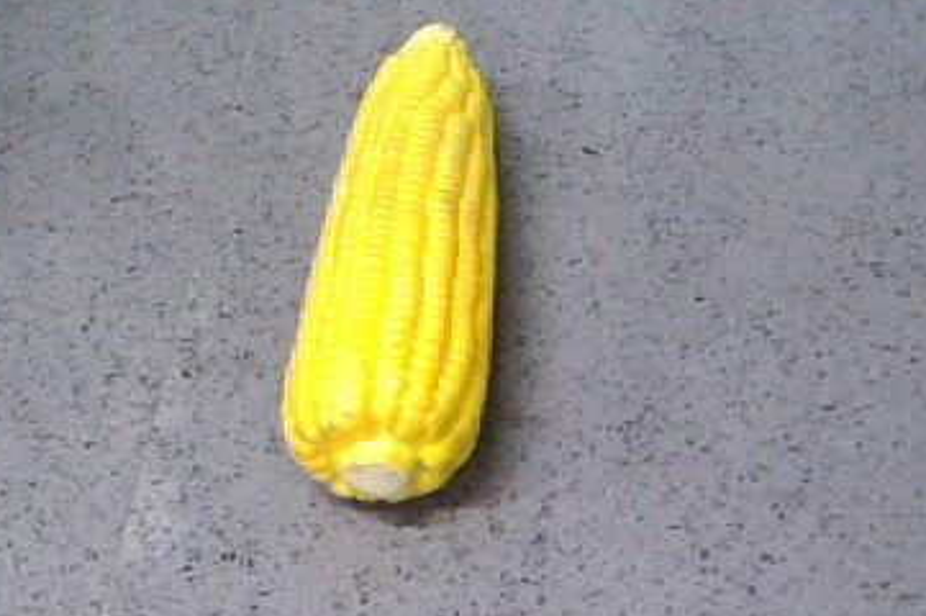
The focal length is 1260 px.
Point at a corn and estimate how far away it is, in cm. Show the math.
Location: (393, 342)
Edge pixels: (319, 247), (493, 279)
Span in pixels = √((493 − 319)² + (279 − 247)²) = 177 px
Physical span ≈ 4.7 cm
Distance from the camera = focal length × physical span ÷ span in pixels = 1260 × 4.7 ÷ 177 = 33.5 cm
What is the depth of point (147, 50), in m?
0.47
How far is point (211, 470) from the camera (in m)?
0.34
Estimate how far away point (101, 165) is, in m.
0.43
